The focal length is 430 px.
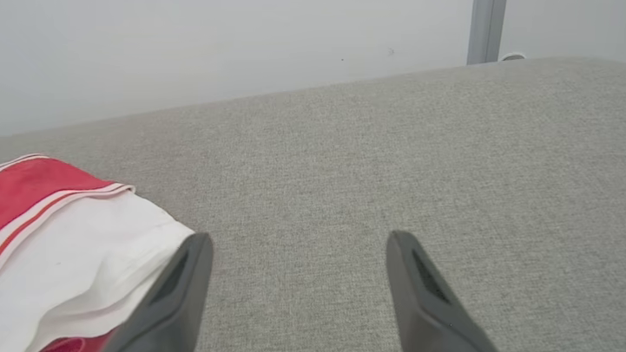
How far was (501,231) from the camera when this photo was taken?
0.253 meters

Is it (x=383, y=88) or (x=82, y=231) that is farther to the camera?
(x=383, y=88)

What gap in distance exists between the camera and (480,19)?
23.31 inches

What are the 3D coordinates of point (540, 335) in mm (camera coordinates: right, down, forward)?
(106, 75, 206)

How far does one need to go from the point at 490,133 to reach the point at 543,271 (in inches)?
4.91

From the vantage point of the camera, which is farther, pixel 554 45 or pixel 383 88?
pixel 554 45

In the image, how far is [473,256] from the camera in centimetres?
24.1

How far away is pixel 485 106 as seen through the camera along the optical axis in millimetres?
355

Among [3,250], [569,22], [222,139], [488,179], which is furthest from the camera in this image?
[569,22]

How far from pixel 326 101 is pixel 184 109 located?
139 millimetres

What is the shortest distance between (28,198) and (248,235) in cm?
13.1

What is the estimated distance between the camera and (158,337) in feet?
0.248

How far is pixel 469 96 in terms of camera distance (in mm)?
368

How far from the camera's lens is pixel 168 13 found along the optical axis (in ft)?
1.698

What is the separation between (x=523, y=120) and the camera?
33.5 centimetres

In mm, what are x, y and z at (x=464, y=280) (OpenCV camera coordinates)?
(79, 55, 231)

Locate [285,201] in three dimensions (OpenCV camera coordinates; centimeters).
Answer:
(-1.9, 1.7, 28.6)

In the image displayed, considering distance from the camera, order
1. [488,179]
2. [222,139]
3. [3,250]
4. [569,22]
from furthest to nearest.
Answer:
[569,22] > [222,139] > [488,179] > [3,250]

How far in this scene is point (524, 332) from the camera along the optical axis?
0.683ft

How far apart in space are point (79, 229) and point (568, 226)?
0.274m

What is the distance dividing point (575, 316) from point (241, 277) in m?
0.169

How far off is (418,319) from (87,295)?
0.174m

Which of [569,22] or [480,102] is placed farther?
[569,22]
